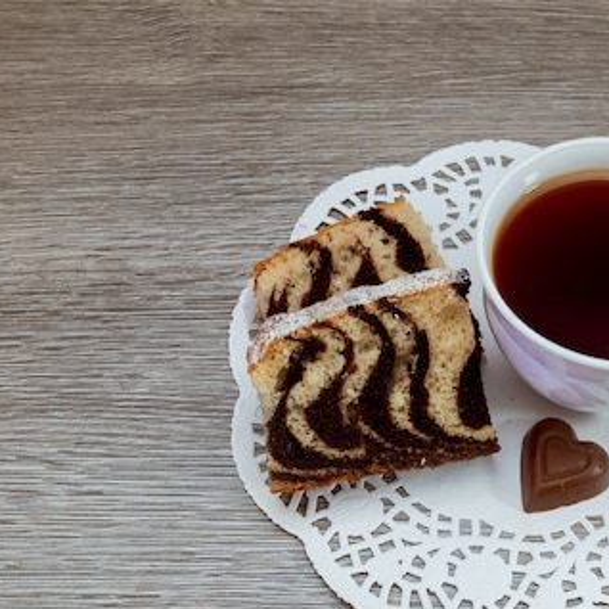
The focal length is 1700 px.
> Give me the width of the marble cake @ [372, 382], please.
about 7.3 centimetres
